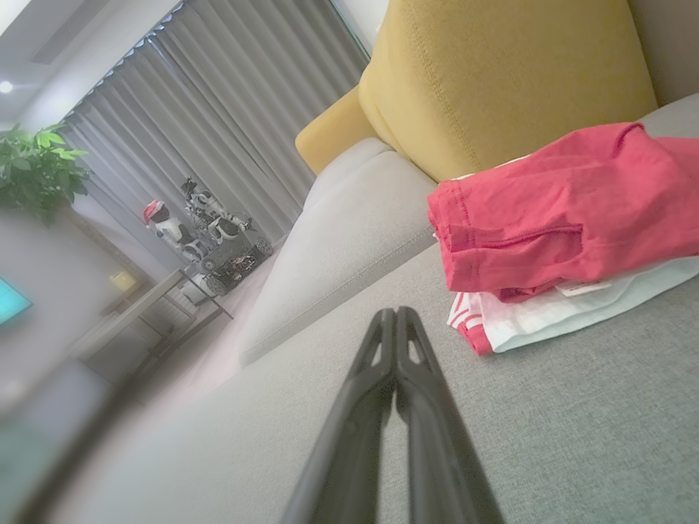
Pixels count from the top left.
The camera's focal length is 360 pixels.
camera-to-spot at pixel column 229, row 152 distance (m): 3.83
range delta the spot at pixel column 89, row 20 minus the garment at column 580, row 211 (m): 3.13
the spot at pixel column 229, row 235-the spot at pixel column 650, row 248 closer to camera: spot at pixel column 650, row 248
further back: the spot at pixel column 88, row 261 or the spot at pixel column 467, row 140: spot at pixel column 88, row 261
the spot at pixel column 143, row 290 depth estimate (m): 3.26
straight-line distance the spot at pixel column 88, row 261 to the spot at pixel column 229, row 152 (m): 1.59
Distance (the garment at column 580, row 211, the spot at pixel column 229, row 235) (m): 3.64
